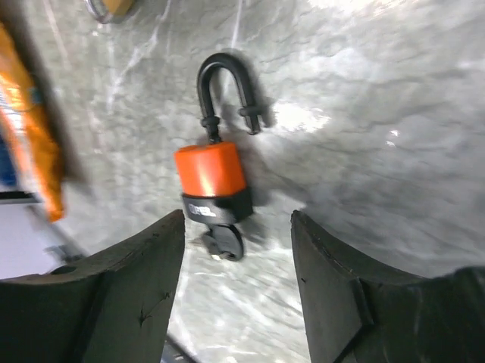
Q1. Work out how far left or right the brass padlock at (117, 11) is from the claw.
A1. left 7.0 centimeters

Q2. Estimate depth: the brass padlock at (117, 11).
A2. around 16.8 centimeters

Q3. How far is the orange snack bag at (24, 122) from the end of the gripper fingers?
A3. around 28.9 centimeters

